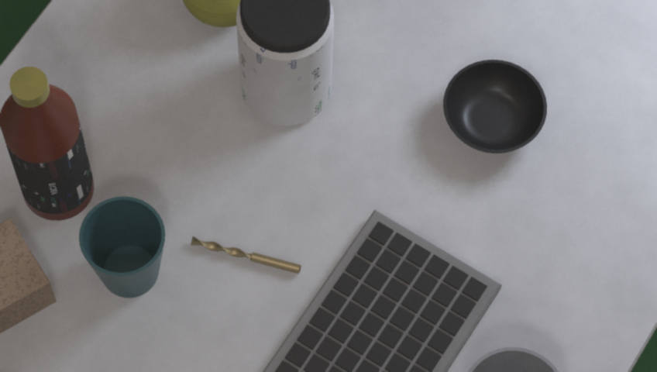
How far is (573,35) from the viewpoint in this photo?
5.755 feet

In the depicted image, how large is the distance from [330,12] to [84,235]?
280mm

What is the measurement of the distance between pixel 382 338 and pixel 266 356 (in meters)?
0.100

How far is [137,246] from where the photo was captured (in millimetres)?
1658

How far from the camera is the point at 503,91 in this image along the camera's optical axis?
1722 mm

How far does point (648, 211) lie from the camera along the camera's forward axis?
168.3 centimetres

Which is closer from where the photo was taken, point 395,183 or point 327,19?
point 327,19

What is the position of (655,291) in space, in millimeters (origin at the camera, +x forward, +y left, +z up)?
(1652, -285, -92)

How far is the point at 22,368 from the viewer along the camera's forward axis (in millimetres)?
1616

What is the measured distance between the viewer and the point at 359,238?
1654 millimetres

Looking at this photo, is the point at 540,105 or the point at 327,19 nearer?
the point at 327,19

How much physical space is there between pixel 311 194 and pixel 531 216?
0.640 feet

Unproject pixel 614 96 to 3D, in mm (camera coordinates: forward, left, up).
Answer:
(1729, -261, 82)

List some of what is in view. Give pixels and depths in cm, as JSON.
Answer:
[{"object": "bottle", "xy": [46, 146], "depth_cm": 154.0}, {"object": "bowl", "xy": [495, 106], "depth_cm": 171.9}]

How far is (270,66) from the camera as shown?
63.17 inches

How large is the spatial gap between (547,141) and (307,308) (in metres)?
0.272

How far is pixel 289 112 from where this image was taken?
1682 mm
